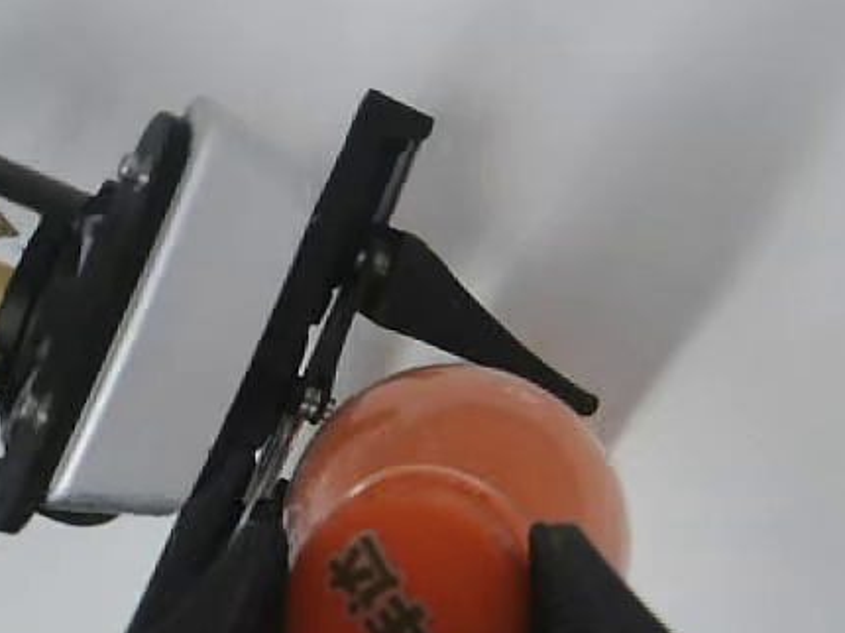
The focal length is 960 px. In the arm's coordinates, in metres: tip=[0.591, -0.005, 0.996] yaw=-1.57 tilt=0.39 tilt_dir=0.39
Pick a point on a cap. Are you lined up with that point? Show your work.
Cap: at (407, 630)
Going straight down, the gripper lands at: (411, 600)
Error right in the image ~ 0.001 m
Error up in the image ~ 0.001 m
Image right, in the arm's axes = (cos(yaw), sin(yaw)) = (cos(-1.57), sin(-1.57)) = (0.001, -1.000)
Image up, in the arm's axes = (-sin(yaw), cos(yaw)) = (1.000, 0.001)
Move = error right * image right + error up * image up = 0.001 * (0.001, -1.000) + 0.001 * (1.000, 0.001) = (0.001, -0.001) m
Target = tip + move = (0.591, -0.005) + (0.001, -0.001) = (0.592, -0.006) m
Length of the move = sqrt(0.001**2 + (-0.001)**2) = 0.001 m
Lined up (within 0.02 m)? 0.001 < 0.02, so yes
